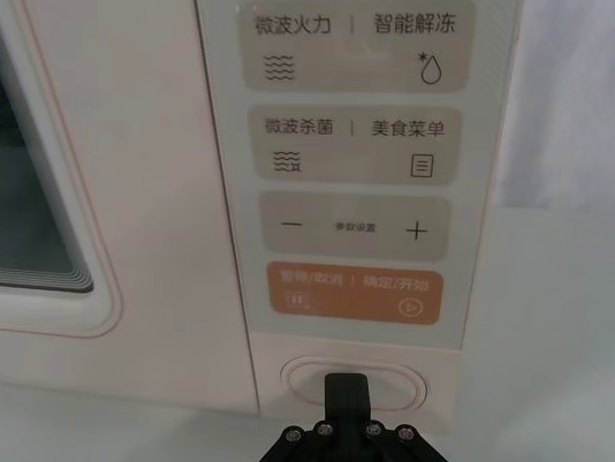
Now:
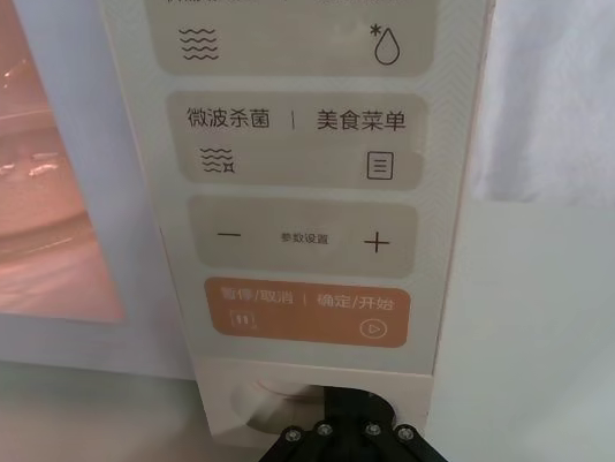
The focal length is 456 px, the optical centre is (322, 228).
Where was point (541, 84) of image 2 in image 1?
[554, 98]
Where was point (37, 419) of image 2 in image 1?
[99, 397]
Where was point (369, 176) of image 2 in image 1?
[412, 175]
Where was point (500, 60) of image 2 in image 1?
[515, 75]
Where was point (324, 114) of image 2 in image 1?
[377, 123]
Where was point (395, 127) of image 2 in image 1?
[436, 134]
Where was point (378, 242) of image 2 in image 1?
[418, 230]
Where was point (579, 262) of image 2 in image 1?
[592, 263]
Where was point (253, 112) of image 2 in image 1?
[320, 121]
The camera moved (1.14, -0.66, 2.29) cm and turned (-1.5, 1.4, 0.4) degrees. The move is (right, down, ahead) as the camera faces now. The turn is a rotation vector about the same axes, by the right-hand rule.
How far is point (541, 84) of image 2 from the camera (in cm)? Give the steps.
In image 1: (554, 98)
Lens distortion: small
Corrected for the turn = (554, 98) rotated by (1.5, -1.4, -0.4) degrees = (541, 85)
Disparity in y = 85 - 84 = 1 px, too small to triangulate
Estimated depth: about 37.2 cm
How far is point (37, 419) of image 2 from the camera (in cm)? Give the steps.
In image 1: (99, 397)
Lens distortion: small
Corrected for the turn = (99, 397) rotated by (1.5, -1.4, -0.4) degrees = (88, 387)
Disparity in x = 88 - 37 = 51 px
Pixels from centre = 88 - 322 = -234 px
Depth = (focal length * move right - pixels from centre * move ahead) / disparity = (456 * 1.14 - (-234) * 2.29) / 51 = (519.84 - (-535.86)) / 51 = 1055.7 / 51 = 20.7 cm
